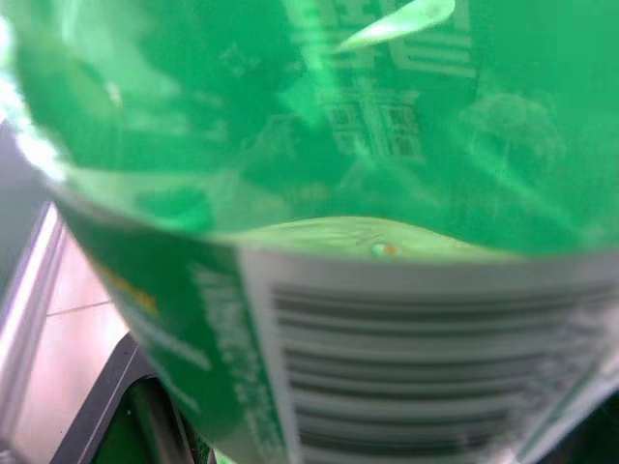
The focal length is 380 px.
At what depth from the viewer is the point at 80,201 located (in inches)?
3.12

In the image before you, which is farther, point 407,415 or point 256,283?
point 407,415

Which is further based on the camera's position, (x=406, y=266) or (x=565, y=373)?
(x=565, y=373)

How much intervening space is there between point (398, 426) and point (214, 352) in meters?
0.040

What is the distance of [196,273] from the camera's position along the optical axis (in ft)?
0.141

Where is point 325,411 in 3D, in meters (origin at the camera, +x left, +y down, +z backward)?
(-0.003, 0.035, -0.074)

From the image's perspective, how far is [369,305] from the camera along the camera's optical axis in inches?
1.45

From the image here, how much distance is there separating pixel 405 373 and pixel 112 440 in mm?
48

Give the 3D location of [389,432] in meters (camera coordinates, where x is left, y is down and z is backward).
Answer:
(-0.016, 0.040, -0.075)

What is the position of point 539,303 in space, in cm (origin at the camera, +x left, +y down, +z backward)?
(-4.1, 1.3, -6.8)

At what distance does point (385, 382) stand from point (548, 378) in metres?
0.048

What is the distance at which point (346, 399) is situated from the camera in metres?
0.073

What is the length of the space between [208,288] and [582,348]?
0.251ft

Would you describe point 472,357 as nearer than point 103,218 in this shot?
Yes

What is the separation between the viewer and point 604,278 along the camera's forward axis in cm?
7.4

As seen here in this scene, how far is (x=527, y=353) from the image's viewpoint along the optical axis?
73 mm

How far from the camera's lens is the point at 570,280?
7.3 centimetres

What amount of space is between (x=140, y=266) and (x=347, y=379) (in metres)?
0.031

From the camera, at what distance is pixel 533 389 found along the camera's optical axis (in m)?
0.077

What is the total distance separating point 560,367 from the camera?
7.6cm

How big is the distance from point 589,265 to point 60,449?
97 mm
